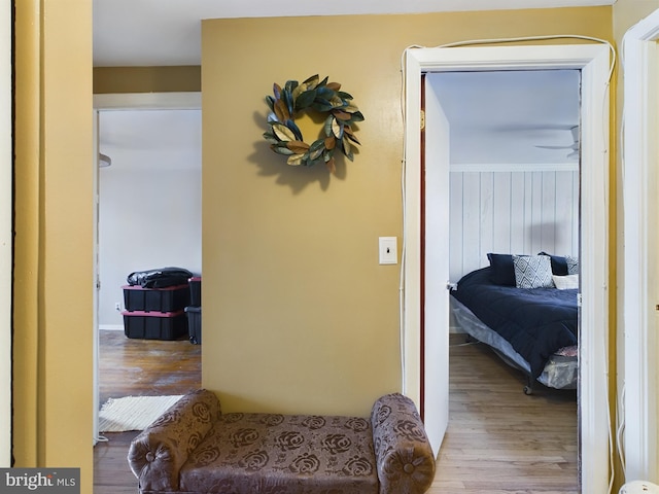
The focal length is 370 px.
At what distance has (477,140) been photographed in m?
3.93

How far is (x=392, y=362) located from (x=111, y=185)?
5.09m

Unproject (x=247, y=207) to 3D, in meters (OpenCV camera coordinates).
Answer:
(-0.40, -0.19, 1.81)

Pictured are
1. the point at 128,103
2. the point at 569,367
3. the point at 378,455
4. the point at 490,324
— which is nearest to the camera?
the point at 378,455

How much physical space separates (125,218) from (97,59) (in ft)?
11.6

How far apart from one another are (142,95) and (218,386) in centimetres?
179

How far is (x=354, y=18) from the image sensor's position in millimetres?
1756

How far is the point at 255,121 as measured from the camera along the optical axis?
180 centimetres

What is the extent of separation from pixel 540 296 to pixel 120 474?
3.71 meters

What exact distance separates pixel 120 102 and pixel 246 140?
1059mm

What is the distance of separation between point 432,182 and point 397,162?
31 cm

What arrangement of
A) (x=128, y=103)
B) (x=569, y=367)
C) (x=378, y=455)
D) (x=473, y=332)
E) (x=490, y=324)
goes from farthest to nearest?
(x=473, y=332) > (x=490, y=324) > (x=569, y=367) > (x=128, y=103) > (x=378, y=455)

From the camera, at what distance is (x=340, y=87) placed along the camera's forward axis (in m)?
1.74

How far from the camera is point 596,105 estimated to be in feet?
5.48

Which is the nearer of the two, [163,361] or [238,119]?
[238,119]

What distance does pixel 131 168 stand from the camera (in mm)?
5219

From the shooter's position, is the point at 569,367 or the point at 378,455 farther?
the point at 569,367

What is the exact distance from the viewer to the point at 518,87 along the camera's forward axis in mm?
2643

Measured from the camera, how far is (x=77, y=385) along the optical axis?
1.78 ft

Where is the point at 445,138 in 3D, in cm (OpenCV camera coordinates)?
(69, -65, 220)

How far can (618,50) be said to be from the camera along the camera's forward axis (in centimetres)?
166

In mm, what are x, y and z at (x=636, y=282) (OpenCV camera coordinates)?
(1269, 147, 1521)

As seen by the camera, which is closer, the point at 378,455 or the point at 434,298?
the point at 378,455
